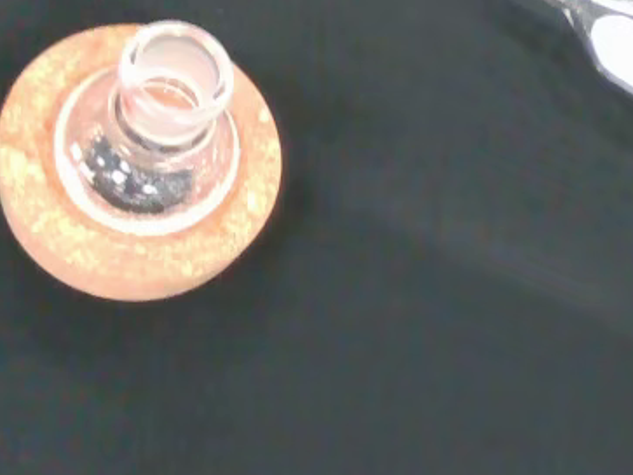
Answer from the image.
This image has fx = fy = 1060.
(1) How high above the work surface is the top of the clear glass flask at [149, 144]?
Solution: 0.090 metres.
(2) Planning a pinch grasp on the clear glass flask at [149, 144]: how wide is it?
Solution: 0.048 metres.
